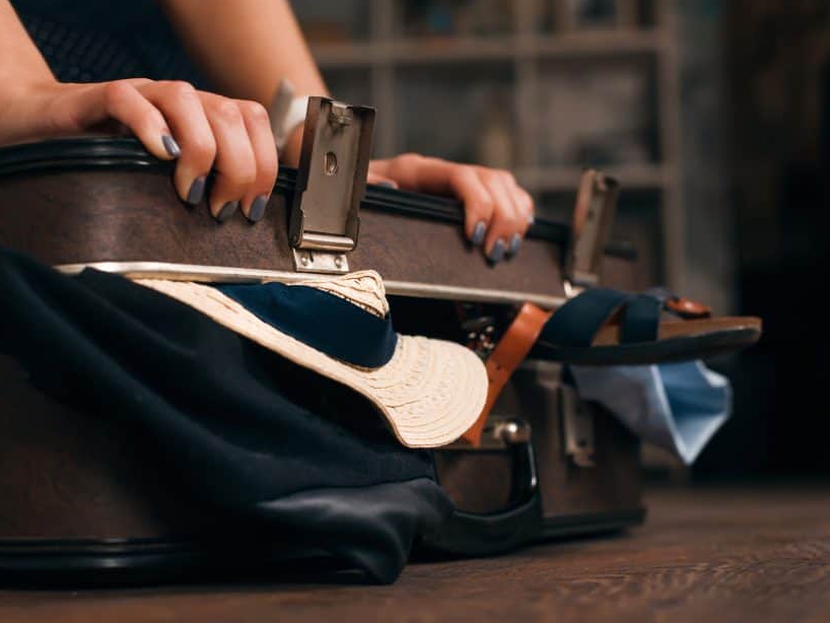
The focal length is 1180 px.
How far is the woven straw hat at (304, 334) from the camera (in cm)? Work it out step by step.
Edges: (156, 279), (434, 448)
Real size ~ 22.1 cm
Size in the image = sqrt((434 - 156)**2 + (448 - 279)**2) = 325 px
Depth = focal length * real size / size in the image = 1180 * 22.1 / 325 = 80.2 cm
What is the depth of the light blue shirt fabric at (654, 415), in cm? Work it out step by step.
Edges: (571, 368), (704, 449)
Real size ~ 15.3 cm
Size in the image = sqrt((704 - 571)**2 + (449 - 368)**2) = 156 px
Depth = focal length * real size / size in the image = 1180 * 15.3 / 156 = 115.7 cm
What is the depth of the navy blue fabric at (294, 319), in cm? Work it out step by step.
Edges: (215, 286), (395, 347)
Real size ~ 12.4 cm
Size in the image = sqrt((395 - 215)**2 + (347 - 286)**2) = 190 px
Depth = focal length * real size / size in the image = 1180 * 12.4 / 190 = 77.0 cm
